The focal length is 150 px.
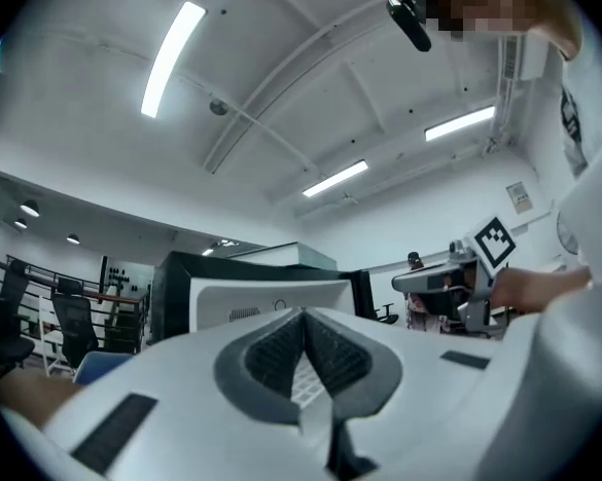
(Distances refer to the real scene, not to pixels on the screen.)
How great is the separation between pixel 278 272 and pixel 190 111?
92.26 inches

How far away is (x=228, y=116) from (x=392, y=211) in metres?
3.345

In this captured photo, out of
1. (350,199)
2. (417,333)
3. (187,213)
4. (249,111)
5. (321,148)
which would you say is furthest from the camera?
(350,199)

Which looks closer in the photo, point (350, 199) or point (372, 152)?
point (372, 152)

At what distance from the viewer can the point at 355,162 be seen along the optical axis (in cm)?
207.6

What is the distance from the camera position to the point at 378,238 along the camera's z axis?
3.074m

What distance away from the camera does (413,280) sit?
19.2 cm

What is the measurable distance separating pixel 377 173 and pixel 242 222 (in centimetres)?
275.5

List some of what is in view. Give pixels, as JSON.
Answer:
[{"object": "shelf", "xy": [307, 380]}]

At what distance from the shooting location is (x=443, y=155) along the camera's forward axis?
2.064 metres

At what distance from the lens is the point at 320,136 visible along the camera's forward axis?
81.05 inches

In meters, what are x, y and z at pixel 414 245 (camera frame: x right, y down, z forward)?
(2.202, 0.114, 2.630)

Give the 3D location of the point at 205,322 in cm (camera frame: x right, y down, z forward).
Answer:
(-20.1, 17.4, 28.1)

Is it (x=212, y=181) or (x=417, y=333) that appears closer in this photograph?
(x=417, y=333)

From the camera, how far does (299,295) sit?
18.93 inches

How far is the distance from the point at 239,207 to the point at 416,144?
10.950 feet

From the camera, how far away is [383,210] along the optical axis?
3.099 metres

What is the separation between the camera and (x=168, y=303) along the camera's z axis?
104 millimetres
